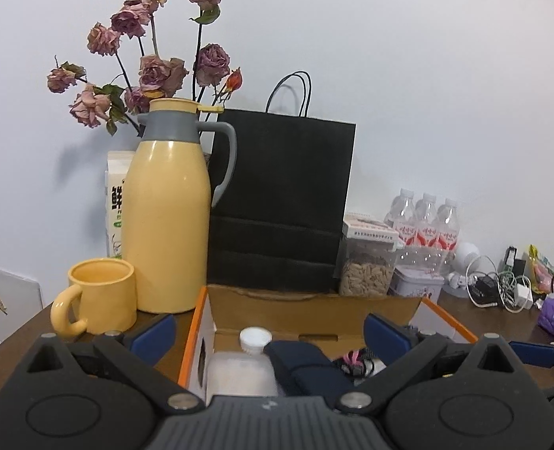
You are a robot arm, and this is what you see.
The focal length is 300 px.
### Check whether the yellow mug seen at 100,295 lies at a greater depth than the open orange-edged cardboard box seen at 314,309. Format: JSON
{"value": false}

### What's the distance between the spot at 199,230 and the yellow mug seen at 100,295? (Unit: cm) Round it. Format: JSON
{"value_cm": 17}

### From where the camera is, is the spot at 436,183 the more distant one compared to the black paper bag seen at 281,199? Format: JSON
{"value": true}

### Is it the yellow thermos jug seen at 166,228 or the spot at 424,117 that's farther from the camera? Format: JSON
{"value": "spot at 424,117"}

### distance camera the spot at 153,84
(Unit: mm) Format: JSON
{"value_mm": 394}

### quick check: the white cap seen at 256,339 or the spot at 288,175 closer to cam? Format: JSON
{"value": "white cap seen at 256,339"}

